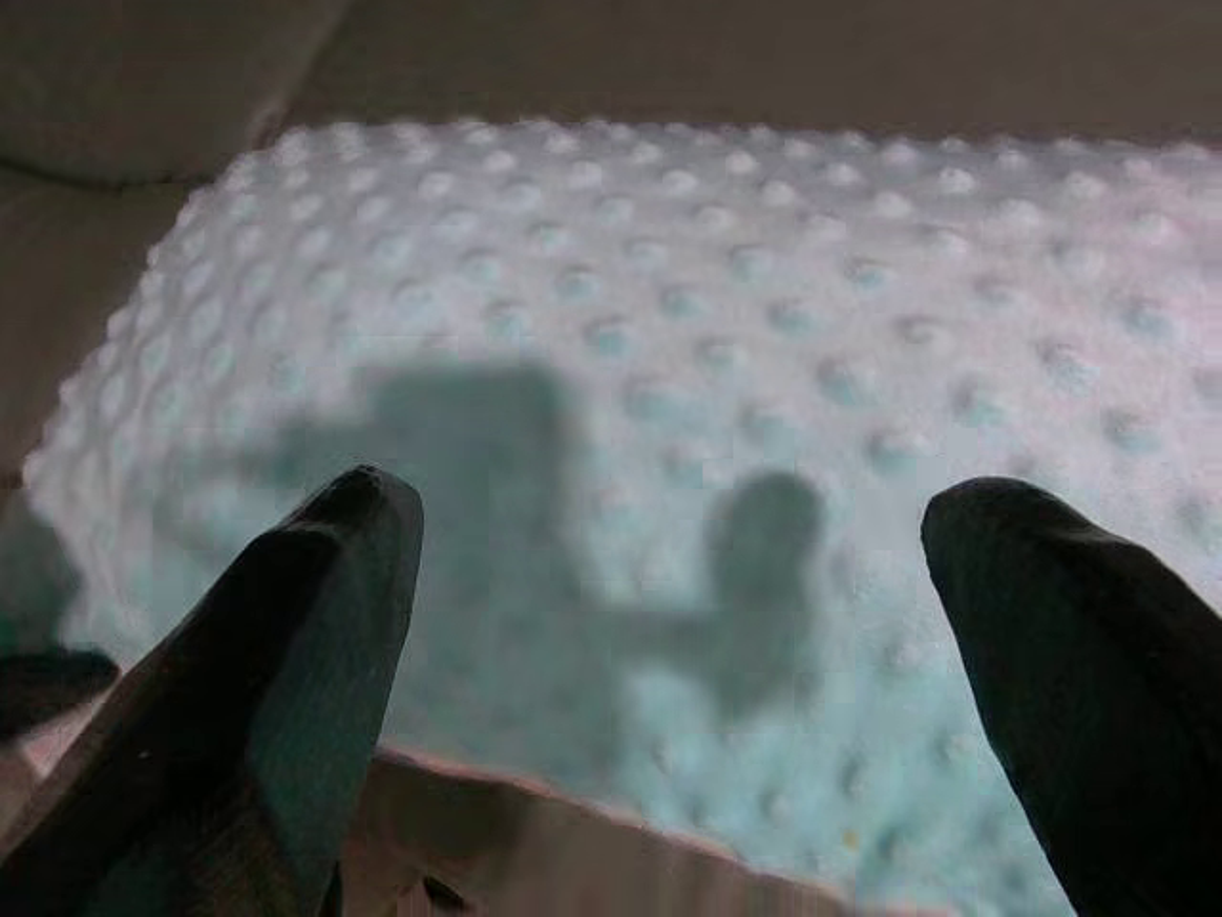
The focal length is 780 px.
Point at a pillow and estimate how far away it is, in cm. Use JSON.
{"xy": [762, 384], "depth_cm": 16.2}
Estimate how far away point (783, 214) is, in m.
0.19
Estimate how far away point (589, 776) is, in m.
0.18
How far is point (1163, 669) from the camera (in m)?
0.06
